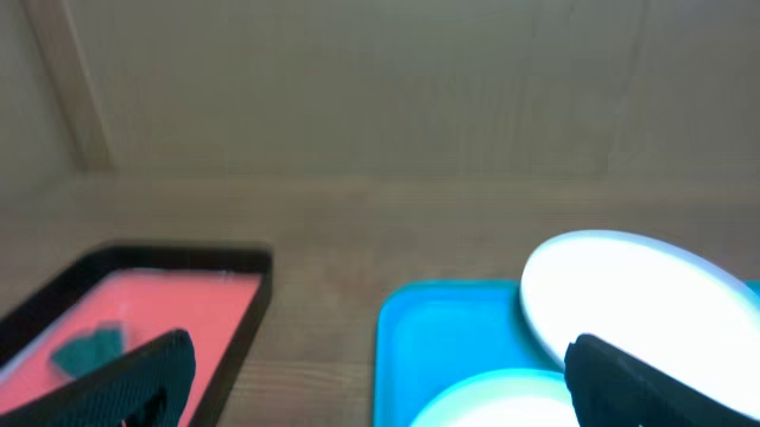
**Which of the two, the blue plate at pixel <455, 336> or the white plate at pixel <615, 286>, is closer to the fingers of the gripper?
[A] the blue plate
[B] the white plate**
A

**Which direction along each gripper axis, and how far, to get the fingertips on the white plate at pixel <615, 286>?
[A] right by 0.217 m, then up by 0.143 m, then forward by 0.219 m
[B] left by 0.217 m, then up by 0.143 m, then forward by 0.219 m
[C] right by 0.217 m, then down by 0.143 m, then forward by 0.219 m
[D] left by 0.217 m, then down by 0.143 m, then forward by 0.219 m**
C

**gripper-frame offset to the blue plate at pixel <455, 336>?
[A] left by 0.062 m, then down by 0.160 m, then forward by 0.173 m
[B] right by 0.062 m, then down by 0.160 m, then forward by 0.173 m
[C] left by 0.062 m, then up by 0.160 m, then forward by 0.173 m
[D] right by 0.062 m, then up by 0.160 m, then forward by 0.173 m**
B

